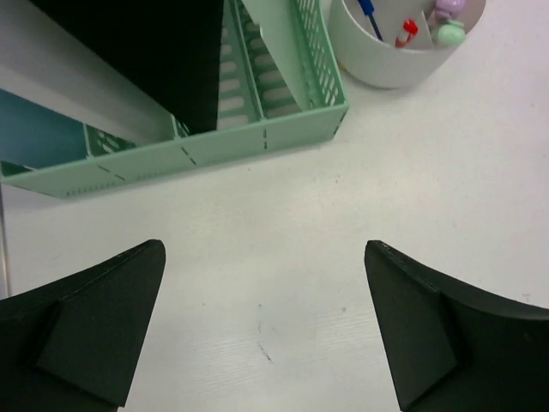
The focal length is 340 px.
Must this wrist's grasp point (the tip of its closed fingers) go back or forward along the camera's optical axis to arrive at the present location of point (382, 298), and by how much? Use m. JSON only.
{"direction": "back", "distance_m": 0.022}

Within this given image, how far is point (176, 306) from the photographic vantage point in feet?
1.20

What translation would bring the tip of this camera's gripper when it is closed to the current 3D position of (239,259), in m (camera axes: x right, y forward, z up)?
(-0.035, 0.224, -0.038)

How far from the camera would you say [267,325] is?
364 millimetres

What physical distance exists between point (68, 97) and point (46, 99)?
0.063ft

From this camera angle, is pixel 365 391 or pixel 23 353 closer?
pixel 23 353

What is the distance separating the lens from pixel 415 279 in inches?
3.80

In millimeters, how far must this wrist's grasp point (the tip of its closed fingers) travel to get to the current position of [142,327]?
58

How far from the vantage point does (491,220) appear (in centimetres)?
38.4

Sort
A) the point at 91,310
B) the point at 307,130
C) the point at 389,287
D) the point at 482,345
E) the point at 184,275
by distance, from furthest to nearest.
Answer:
1. the point at 184,275
2. the point at 307,130
3. the point at 389,287
4. the point at 91,310
5. the point at 482,345

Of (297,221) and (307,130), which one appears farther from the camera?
(297,221)

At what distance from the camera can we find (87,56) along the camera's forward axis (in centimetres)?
26.2

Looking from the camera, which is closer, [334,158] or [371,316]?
[371,316]

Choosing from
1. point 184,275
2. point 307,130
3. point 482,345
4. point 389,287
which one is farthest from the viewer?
point 184,275

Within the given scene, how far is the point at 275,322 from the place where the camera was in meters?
0.36

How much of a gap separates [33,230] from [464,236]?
491mm

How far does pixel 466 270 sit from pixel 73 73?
422mm

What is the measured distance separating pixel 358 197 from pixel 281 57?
0.18 meters

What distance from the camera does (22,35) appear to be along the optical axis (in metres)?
0.21

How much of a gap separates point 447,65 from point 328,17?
0.528 ft

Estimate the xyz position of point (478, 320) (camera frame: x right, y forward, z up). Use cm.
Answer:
(4.0, 6.7, -2.2)

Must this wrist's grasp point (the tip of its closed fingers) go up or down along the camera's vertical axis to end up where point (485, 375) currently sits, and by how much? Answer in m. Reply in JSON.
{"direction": "down", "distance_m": 0.017}

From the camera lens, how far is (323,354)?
0.36m

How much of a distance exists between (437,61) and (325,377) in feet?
1.15

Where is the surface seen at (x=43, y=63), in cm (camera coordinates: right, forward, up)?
(-15.6, 22.2, 9.8)

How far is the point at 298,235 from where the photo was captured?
378 mm

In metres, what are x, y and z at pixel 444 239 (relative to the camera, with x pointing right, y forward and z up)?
(0.192, 0.380, -0.033)
